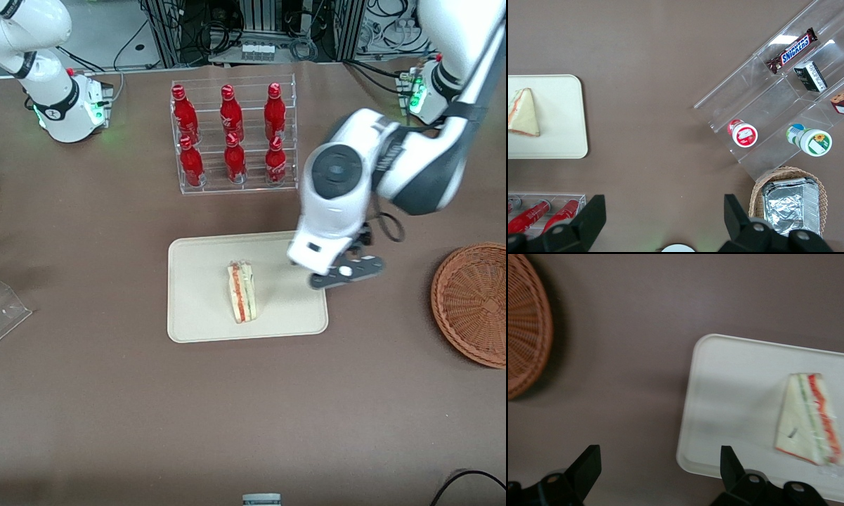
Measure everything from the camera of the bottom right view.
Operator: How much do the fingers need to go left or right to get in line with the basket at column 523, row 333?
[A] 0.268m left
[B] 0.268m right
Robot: [A]
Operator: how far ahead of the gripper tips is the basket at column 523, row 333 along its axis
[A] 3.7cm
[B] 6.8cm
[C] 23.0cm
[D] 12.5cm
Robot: [C]
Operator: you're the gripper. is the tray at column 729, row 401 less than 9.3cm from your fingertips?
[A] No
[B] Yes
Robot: [A]
